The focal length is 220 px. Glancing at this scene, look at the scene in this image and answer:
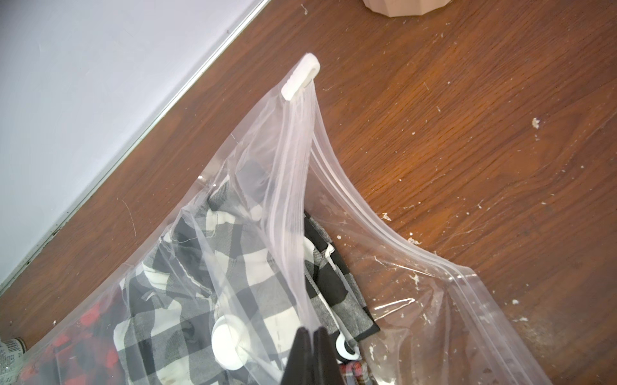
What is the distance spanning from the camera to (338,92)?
0.903 feet

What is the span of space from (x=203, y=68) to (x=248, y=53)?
0.08m

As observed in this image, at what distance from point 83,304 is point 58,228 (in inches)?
6.06

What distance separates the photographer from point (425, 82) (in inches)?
9.71

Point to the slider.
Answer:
(300, 76)

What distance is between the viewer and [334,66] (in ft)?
0.92

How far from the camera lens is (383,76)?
0.26 meters

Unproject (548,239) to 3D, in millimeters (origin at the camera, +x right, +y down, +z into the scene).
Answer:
(222, 28, 199)

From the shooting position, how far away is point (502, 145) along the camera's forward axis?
218 mm

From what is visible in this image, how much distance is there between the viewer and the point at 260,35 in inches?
12.72

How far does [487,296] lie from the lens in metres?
0.21

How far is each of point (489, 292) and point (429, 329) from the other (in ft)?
0.21

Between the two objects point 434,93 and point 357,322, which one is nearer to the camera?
point 357,322

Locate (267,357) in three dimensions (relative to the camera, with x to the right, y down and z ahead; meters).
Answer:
(-0.033, 0.114, 0.173)

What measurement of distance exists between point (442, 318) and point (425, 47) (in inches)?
11.03

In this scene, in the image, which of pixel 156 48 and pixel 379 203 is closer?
pixel 379 203

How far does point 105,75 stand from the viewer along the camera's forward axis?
11.79 inches

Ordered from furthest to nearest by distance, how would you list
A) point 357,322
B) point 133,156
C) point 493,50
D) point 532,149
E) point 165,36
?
1. point 133,156
2. point 165,36
3. point 493,50
4. point 532,149
5. point 357,322
